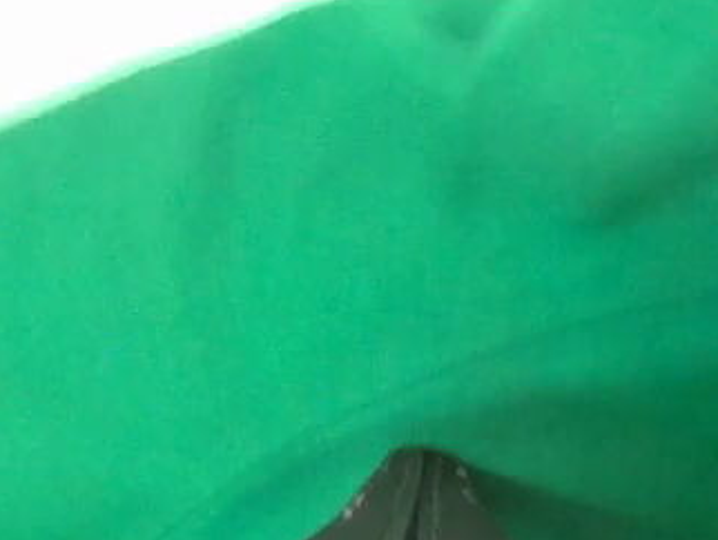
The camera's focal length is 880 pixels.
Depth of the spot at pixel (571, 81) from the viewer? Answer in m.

0.125 metres

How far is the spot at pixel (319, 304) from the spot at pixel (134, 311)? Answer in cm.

4.3 centimetres

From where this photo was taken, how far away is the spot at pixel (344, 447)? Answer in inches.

6.1 inches

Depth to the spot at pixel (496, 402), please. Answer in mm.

137 millimetres

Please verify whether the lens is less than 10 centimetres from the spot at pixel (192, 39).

no

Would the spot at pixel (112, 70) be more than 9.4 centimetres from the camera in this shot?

yes

